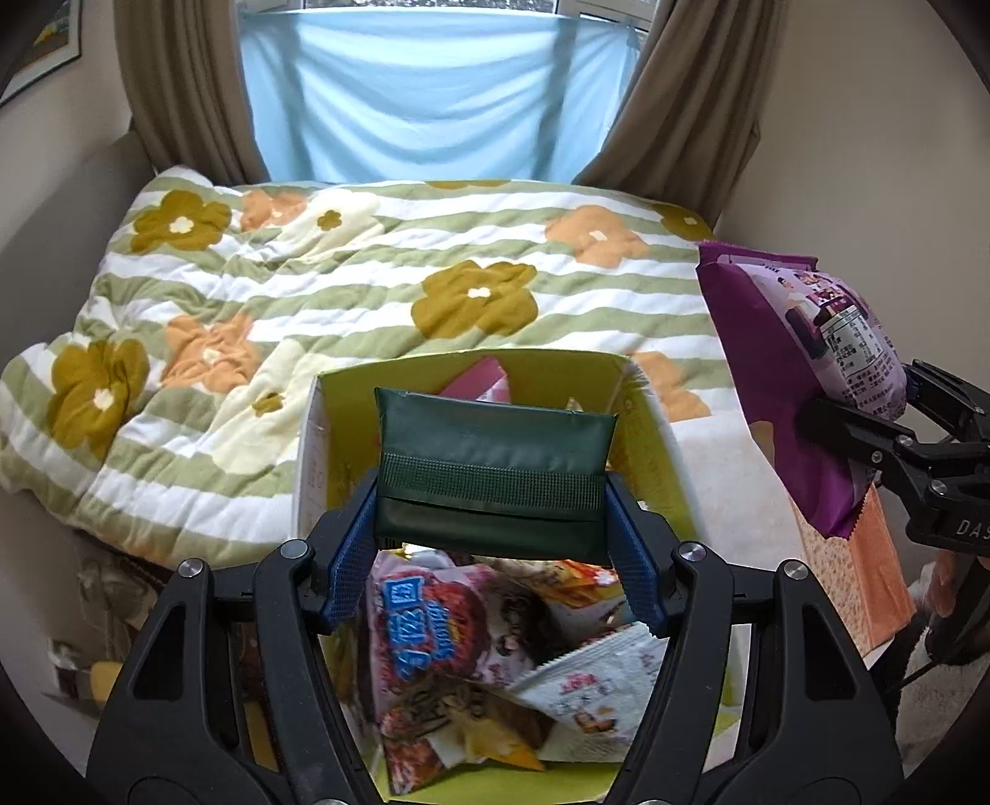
Q1. For a 0.019 m opening, is the flat dark-green foil pouch at (x=495, y=471) narrow enough? (Y/N)
A1. N

Q2. Which one is more distant from the lens: the flat dark-green foil pouch at (x=495, y=471) or the yellow-green cardboard box at (x=656, y=434)?
A2. yellow-green cardboard box

